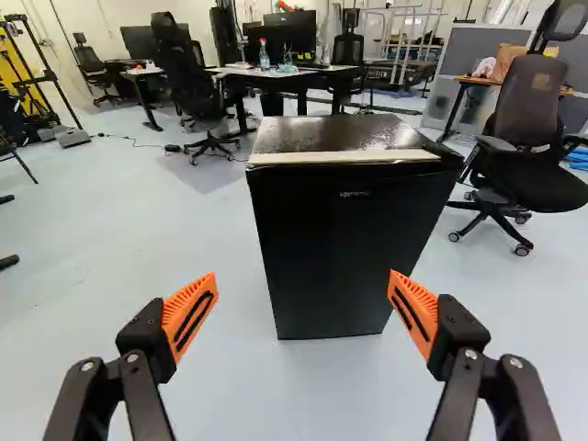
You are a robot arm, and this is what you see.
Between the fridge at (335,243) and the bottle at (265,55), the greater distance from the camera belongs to the bottle.
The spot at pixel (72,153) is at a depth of 2.84m.
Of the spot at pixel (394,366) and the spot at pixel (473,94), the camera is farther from the spot at pixel (473,94).
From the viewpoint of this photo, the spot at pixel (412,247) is 0.62m away.
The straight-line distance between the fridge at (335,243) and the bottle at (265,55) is 2.39m.
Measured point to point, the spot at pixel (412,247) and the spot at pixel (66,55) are 7.12m apart.
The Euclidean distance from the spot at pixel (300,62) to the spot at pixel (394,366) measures 2.62m.
